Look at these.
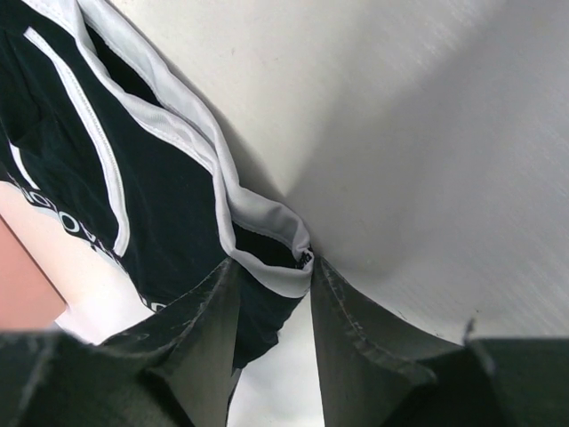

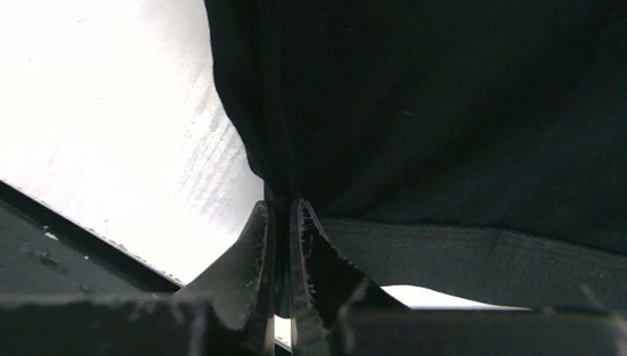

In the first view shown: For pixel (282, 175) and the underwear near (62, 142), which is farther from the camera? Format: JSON {"answer": "underwear near (62, 142)"}
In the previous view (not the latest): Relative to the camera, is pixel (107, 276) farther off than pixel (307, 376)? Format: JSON {"answer": true}
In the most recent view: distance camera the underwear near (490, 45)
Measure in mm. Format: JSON {"answer_mm": 144}
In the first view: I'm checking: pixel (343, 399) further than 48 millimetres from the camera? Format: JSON {"answer": true}
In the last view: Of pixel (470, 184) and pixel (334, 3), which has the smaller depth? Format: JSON {"answer": "pixel (334, 3)"}
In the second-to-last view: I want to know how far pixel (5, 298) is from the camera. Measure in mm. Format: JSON {"answer_mm": 473}
